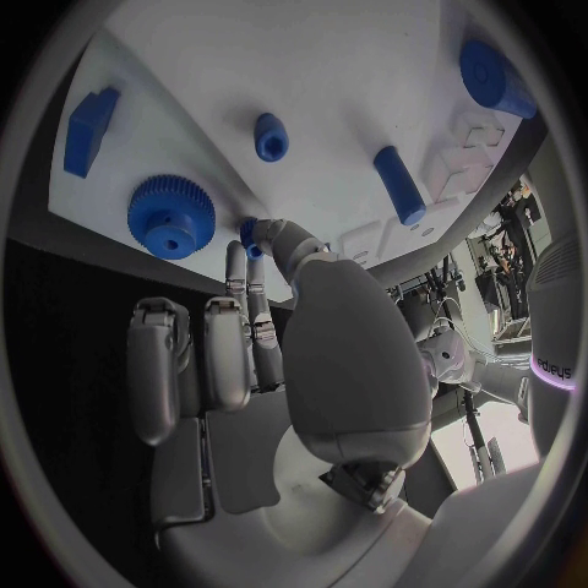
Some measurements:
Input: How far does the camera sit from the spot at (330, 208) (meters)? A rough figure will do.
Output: 0.12 meters
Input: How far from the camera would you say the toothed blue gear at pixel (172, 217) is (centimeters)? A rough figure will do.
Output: 8 centimeters
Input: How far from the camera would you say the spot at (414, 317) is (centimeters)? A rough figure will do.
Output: 133 centimeters
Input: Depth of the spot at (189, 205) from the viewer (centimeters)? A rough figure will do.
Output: 8 centimeters
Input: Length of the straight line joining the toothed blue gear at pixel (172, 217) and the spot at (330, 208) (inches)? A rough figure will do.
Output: 4 inches
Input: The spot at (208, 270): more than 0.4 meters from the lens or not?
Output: no
